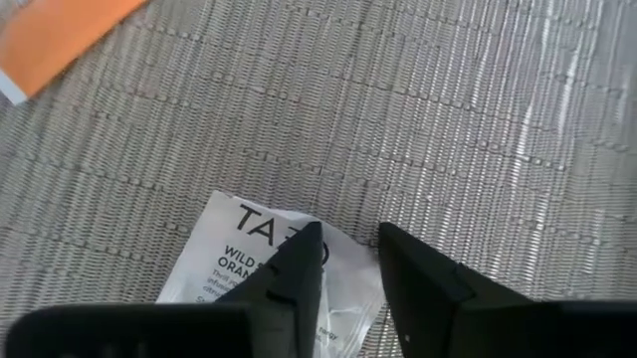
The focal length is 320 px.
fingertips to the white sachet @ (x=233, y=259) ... 41 mm
